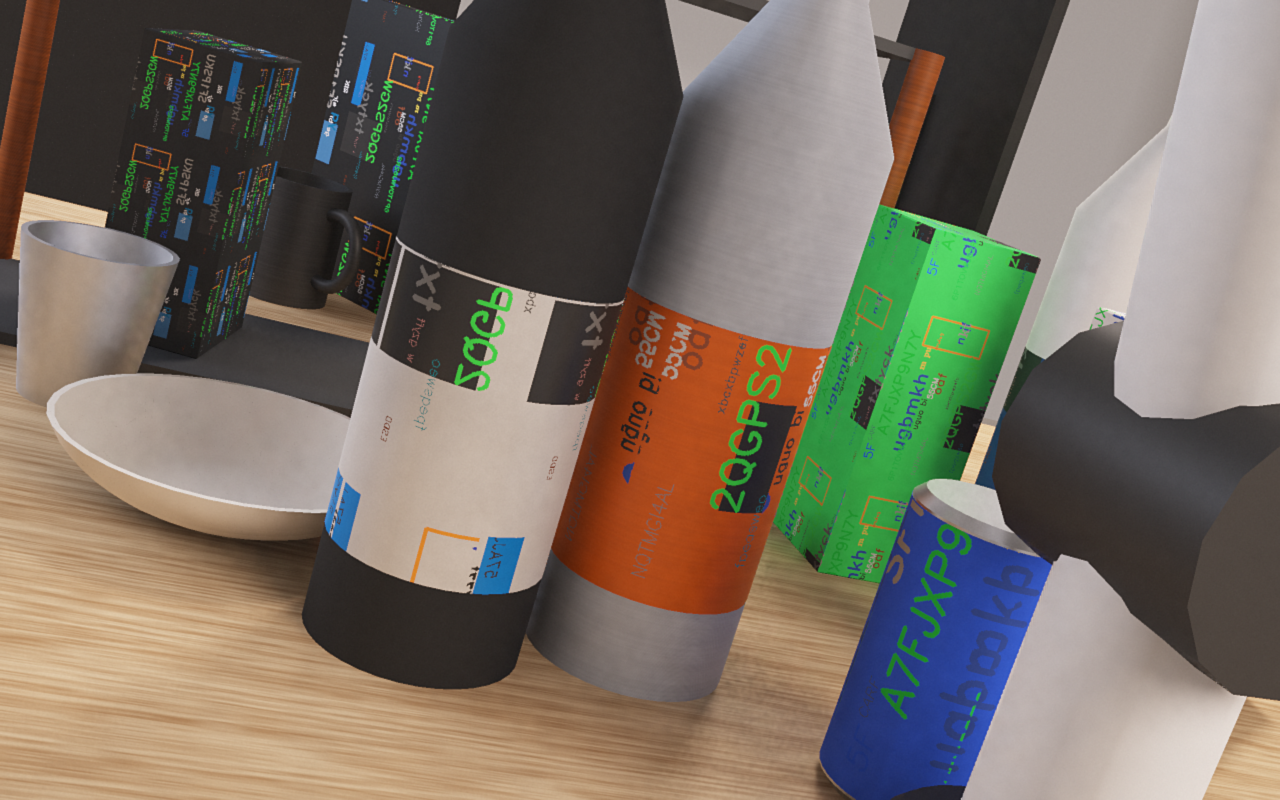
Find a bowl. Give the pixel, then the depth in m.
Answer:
(205, 451), 0.664 m

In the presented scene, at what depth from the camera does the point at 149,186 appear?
0.772 meters

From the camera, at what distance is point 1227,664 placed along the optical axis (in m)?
0.369

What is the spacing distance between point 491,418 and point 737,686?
0.609 ft

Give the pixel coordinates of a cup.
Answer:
(85, 303)

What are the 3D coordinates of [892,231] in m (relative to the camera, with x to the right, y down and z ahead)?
(0.141, -0.094, 0.773)

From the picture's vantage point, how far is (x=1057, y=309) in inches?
28.06

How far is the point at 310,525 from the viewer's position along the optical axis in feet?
1.859

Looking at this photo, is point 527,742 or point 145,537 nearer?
point 527,742

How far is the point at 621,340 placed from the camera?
0.546 m

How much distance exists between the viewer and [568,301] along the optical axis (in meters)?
0.484

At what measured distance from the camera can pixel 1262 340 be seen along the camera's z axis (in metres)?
0.363

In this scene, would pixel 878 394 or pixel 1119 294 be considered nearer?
pixel 1119 294

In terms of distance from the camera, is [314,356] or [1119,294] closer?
[1119,294]

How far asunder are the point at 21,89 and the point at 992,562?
2.206 ft

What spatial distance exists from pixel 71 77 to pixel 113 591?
3.580 m

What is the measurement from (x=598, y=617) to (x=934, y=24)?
0.819 metres

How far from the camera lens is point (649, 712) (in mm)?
548

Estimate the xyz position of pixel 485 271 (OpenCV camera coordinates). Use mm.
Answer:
(-53, -44, 475)
